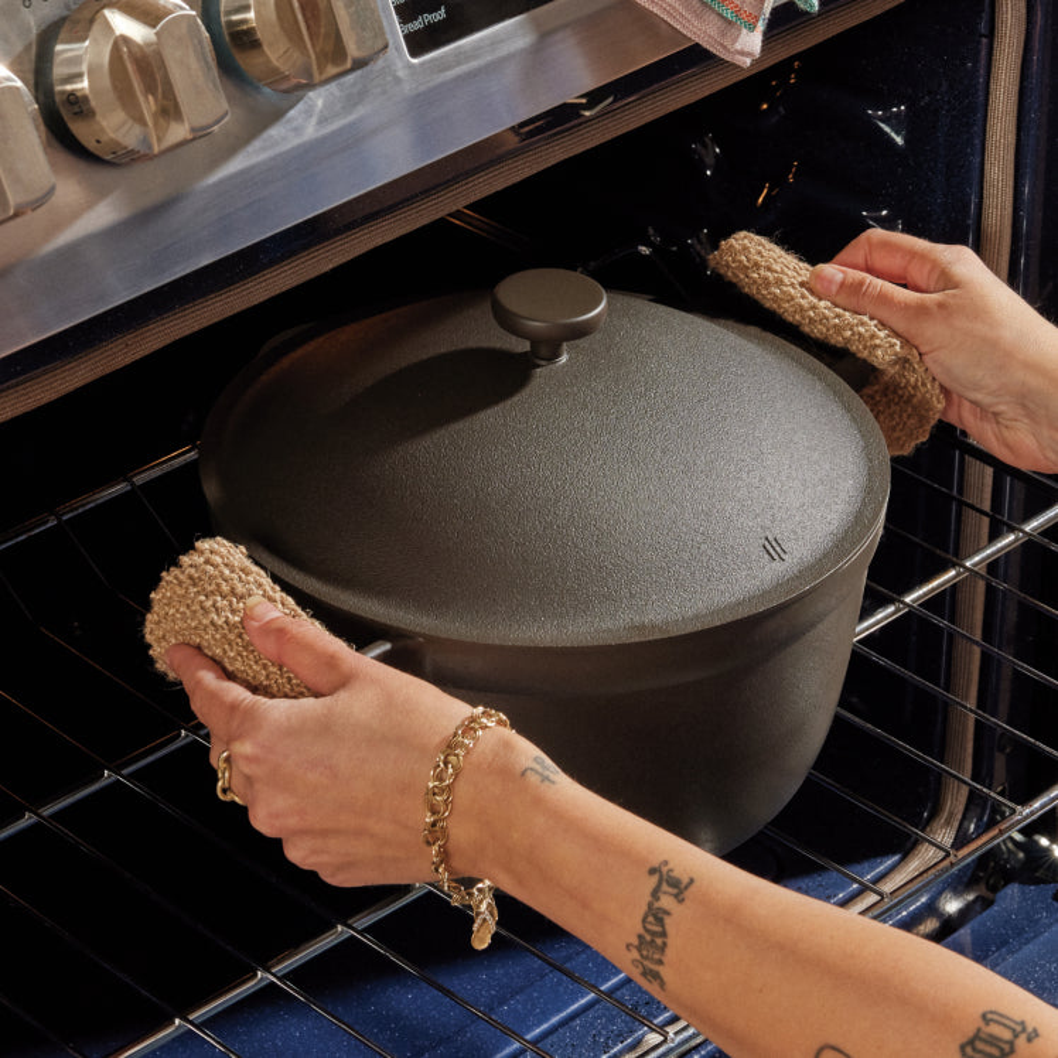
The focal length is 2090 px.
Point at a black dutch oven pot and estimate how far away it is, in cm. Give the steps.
Pixel: (574, 529)
Edge pixels: (235, 382), (846, 642)
Span in the image = √((846 − 235)² + (642 − 382)²) = 664 px
Actual span ≈ 24.7 cm
Distance = focal length × actual span ÷ span in the image = 2090 × 24.7 ÷ 664 = 77.7 cm
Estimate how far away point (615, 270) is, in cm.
105.5
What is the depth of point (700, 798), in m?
0.79
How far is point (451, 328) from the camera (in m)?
0.86
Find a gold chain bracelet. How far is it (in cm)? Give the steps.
Pixel: (440, 822)
Edge pixels: (457, 729), (477, 949)
Span in the image = √((477 − 457)² + (949 − 729)²) = 221 px
Actual span ≈ 7.8 cm
Distance = focal length × actual span ÷ span in the image = 2090 × 7.8 ÷ 221 = 73.8 cm
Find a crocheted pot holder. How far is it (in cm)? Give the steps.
Pixel: (839, 328)
Edge pixels: (729, 238), (935, 422)
Span in the image = √((935 − 729)² + (422 − 238)²) = 276 px
Actual span ≈ 12.2 cm
Distance = focal length × actual span ÷ span in the image = 2090 × 12.2 ÷ 276 = 92.4 cm
